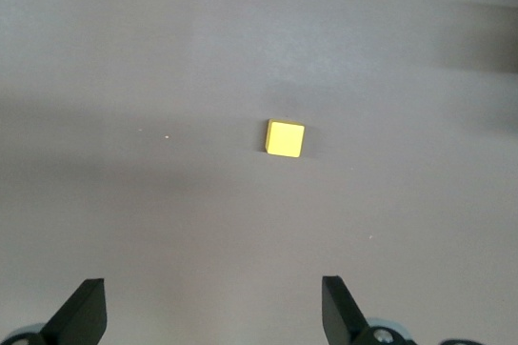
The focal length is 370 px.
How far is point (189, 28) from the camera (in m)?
0.575
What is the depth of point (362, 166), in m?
0.615
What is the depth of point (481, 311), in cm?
66.4
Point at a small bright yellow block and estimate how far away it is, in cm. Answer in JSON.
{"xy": [286, 134], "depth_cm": 56.0}
